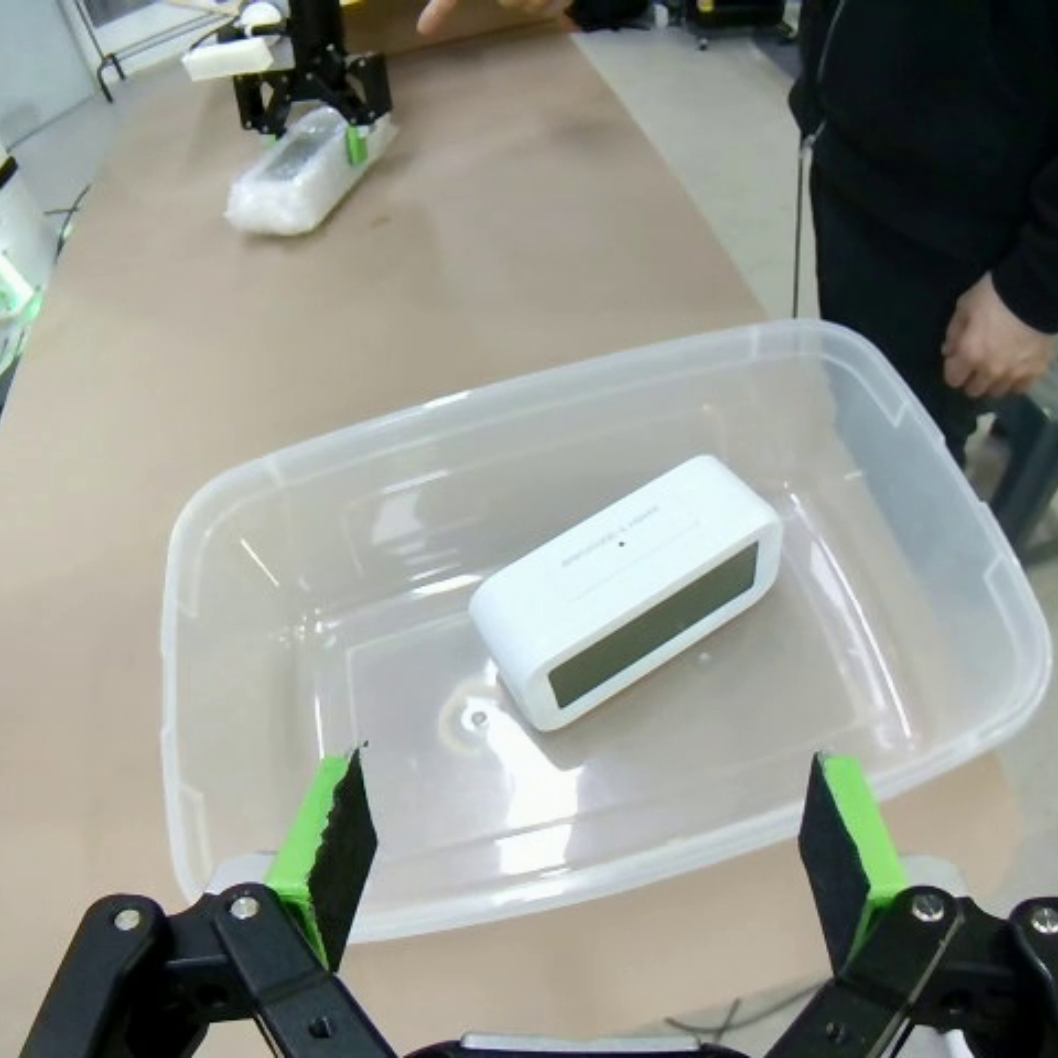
At what distance from the camera does the bare clock at pixel 629,585 appear? Reply in plain English.
Answer: The depth is 32.0 centimetres.
The bin at pixel 349,728 from the bare clock at pixel 629,585, distance? Reply in plain English.
Answer: ~15.9 centimetres
What's the physical length of the bare clock at pixel 629,585? Reply in plain English.
Answer: 13.2 centimetres, roughly.
